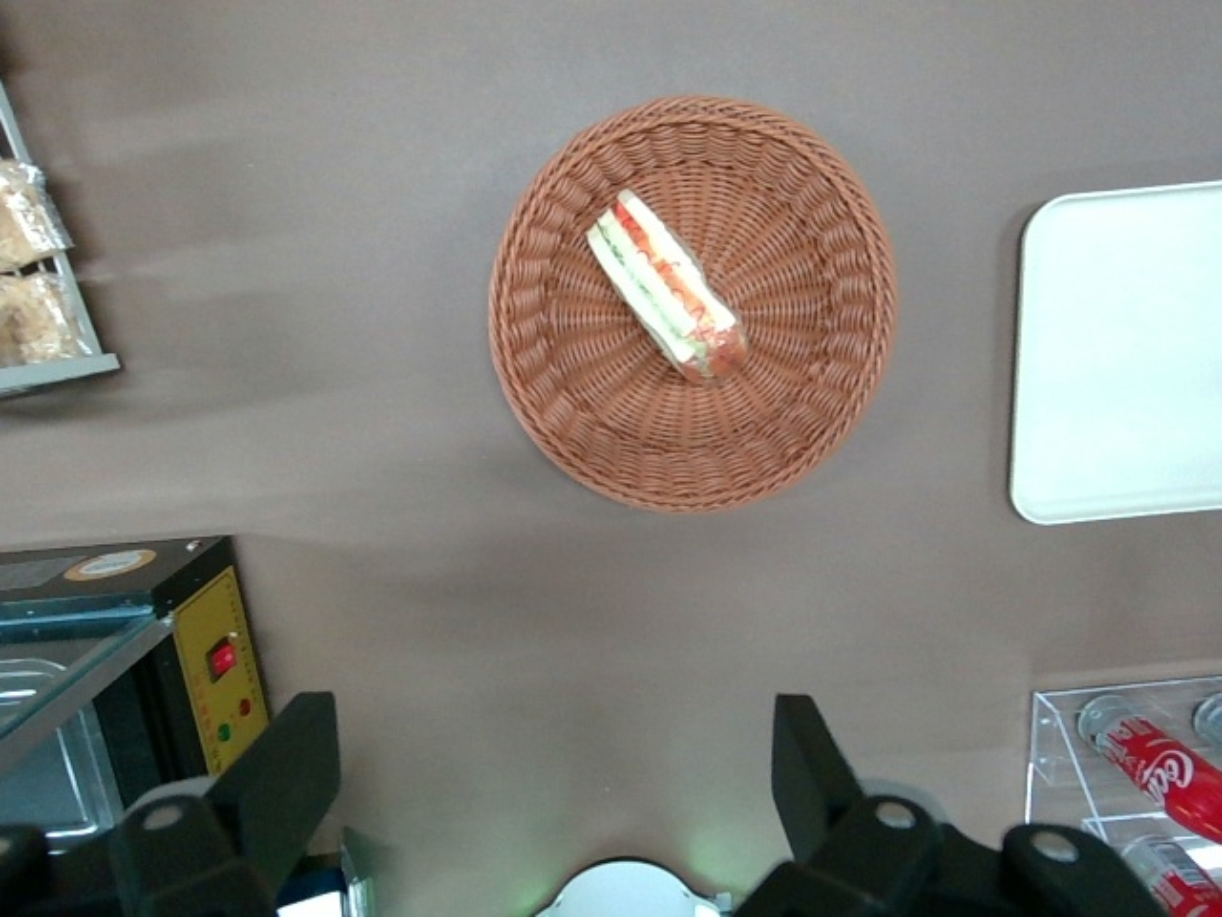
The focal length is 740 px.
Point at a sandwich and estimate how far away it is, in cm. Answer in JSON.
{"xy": [663, 281], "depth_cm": 48.5}
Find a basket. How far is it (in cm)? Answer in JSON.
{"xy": [573, 383], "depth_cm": 58.6}
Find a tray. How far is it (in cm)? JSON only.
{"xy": [1117, 342], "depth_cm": 59.6}
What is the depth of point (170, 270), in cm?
57.1
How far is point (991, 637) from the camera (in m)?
0.66
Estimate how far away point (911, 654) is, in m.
0.67
